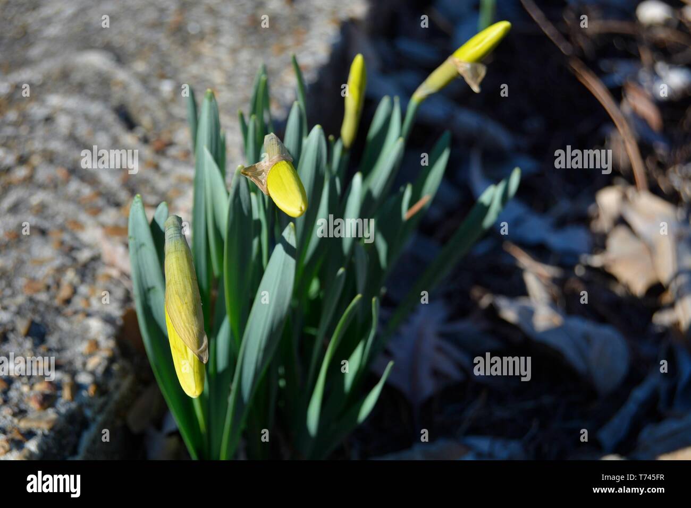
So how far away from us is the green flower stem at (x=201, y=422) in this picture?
0.379 metres

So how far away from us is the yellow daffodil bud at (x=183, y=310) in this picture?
0.300 metres

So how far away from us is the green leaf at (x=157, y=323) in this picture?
0.364 metres

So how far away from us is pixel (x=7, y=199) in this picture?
0.482 metres

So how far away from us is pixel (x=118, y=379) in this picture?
0.423 metres

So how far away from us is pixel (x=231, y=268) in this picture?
0.359 metres

